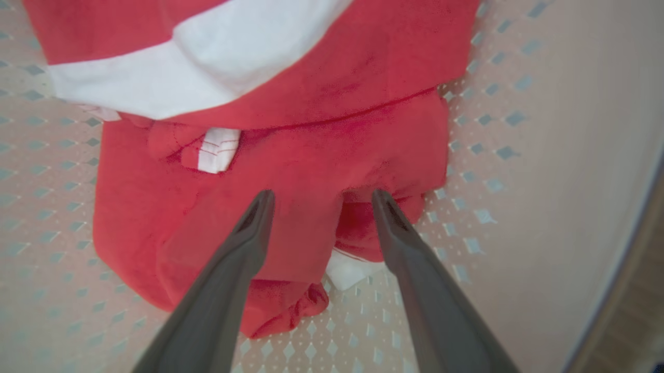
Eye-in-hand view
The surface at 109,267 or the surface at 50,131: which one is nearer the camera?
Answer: The surface at 50,131.
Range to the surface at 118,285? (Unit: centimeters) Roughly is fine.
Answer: Approximately 15cm.
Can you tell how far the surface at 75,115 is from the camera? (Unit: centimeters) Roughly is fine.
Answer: Depth: 14cm.
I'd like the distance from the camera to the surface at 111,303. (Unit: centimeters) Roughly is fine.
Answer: 14cm, roughly.
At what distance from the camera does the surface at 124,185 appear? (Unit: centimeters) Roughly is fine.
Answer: Maybe 16cm.
